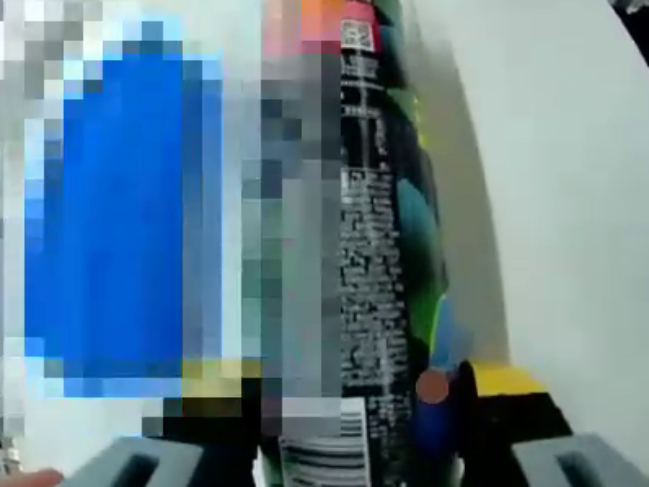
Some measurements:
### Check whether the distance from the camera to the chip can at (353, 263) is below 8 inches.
yes

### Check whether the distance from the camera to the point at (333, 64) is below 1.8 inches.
no

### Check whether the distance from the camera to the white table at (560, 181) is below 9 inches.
yes

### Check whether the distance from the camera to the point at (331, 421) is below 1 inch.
no

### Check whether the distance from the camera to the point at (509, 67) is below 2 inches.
no

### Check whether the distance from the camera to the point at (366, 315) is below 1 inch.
no

